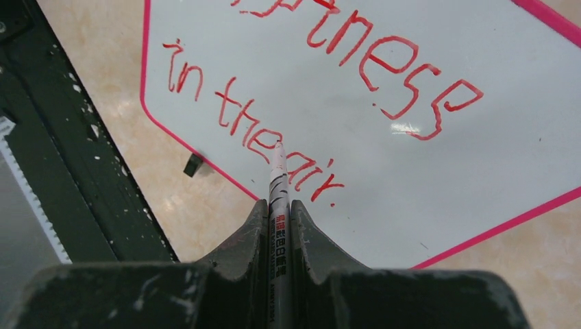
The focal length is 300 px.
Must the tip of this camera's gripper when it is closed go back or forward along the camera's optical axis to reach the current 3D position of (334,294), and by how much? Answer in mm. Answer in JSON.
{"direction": "back", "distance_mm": 116}

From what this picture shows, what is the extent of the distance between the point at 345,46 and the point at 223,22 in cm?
10.3

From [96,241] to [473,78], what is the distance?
17.18 inches

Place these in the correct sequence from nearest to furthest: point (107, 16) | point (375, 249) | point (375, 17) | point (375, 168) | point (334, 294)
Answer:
point (334, 294) < point (375, 17) < point (375, 168) < point (375, 249) < point (107, 16)

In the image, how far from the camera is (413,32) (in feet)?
0.59

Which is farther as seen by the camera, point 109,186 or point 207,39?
point 109,186

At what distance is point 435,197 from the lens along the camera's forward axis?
0.24m

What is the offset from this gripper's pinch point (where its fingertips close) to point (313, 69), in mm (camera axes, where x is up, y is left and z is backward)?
(94, -21, -75)

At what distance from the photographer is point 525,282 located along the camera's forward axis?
1.184 ft

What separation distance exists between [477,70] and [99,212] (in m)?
0.43

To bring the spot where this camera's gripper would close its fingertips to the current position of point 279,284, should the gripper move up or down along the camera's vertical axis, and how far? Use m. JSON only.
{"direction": "down", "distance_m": 0.017}

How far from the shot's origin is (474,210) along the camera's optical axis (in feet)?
0.75

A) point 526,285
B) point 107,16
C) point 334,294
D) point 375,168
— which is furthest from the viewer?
point 107,16

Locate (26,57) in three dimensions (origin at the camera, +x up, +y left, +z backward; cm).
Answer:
(14.3, 34.7, -38.4)

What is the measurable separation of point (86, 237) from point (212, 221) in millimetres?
163

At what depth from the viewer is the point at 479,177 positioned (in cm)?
21.2

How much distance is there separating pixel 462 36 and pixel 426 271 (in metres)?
0.18

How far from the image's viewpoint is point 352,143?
0.25m

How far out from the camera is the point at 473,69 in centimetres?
17.6

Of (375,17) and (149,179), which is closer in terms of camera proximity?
(375,17)

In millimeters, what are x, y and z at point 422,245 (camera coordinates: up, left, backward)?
(-72, -121, -272)

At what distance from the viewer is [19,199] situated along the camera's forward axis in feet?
1.24

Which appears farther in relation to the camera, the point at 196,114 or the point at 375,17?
the point at 196,114

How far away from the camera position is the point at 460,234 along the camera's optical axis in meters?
0.25

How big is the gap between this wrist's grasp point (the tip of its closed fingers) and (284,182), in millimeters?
13

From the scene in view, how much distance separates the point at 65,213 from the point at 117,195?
0.232ft

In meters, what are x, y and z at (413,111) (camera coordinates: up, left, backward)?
(0.039, -0.086, -0.207)
